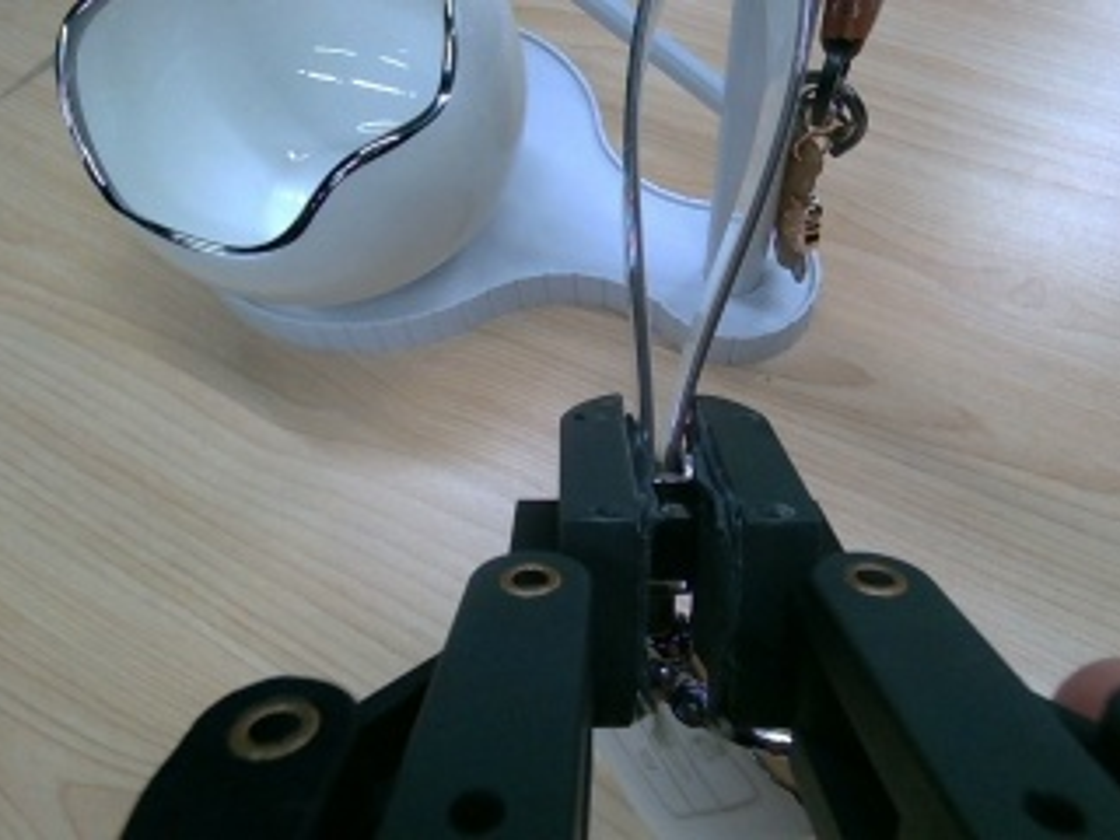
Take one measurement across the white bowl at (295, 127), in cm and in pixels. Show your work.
True size: about 12.5 cm
Opposite edges: (82, 152), (512, 152)
Apparent size = 512 - 82 = 430 px
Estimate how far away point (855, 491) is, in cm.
23.4
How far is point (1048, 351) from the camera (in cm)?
25.3
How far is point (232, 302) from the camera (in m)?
0.28
